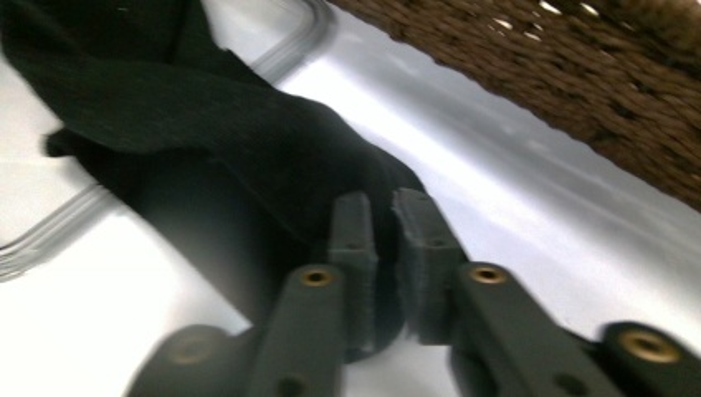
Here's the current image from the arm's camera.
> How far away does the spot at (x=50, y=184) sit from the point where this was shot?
Roughly 155 millimeters.
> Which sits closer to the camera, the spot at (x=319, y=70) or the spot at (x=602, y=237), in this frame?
The spot at (x=602, y=237).
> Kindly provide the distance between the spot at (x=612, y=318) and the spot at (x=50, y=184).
Roughly 223 millimeters.
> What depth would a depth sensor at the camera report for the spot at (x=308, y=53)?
Roughly 180 millimeters.
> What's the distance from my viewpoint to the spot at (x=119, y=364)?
Roughly 119 millimeters.
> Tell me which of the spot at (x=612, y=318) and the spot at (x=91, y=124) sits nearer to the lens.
The spot at (x=612, y=318).
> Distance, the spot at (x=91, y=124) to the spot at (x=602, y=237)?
Roughly 200 millimeters.
